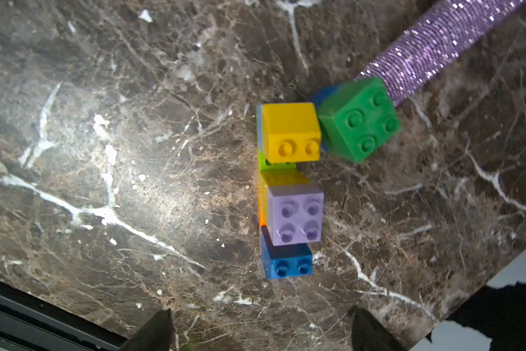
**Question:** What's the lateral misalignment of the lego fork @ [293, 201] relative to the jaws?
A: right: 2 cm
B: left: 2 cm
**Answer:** A

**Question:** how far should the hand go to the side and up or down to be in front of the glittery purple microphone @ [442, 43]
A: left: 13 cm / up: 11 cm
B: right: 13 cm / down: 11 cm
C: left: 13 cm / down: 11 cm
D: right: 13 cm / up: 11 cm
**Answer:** D

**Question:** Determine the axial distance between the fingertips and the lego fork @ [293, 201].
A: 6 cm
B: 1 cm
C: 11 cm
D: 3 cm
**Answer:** A

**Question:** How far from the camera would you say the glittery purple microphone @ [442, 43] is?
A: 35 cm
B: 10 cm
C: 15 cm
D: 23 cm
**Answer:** C

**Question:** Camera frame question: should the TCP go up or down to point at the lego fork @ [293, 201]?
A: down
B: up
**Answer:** B

